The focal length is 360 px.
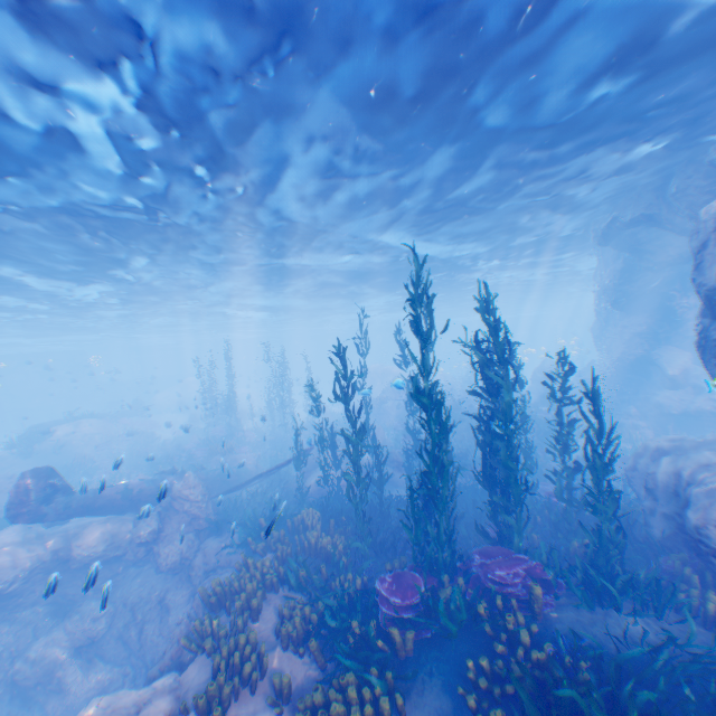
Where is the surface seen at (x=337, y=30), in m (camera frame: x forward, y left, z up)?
(6.89, 0.40, 6.30)

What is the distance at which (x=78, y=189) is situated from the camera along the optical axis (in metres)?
11.7

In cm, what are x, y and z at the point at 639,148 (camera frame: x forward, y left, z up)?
(1223, -962, 717)

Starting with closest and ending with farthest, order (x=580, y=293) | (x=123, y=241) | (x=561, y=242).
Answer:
(x=123, y=241)
(x=561, y=242)
(x=580, y=293)

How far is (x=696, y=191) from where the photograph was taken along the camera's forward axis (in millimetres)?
13055

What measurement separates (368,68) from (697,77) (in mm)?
8463

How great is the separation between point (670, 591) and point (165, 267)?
24.5m

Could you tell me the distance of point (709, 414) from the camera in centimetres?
1930

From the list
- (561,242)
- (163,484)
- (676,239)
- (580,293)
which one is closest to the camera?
(163,484)

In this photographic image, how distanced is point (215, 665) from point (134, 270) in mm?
20652

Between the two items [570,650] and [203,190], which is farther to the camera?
[203,190]

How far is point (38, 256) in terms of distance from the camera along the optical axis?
1741cm

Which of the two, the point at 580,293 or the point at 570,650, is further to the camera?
the point at 580,293

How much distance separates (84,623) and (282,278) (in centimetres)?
2059

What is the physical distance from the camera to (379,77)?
814cm

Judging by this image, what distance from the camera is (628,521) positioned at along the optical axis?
9.75 meters

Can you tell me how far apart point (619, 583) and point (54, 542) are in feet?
59.7

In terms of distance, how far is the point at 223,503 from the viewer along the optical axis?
16.3m

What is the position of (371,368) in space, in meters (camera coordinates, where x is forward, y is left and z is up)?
(41.12, -1.61, -1.22)

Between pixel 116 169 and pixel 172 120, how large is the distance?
3.25 metres

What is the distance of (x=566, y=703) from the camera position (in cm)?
514

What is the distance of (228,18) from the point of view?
6461 mm

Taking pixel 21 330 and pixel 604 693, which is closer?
pixel 604 693
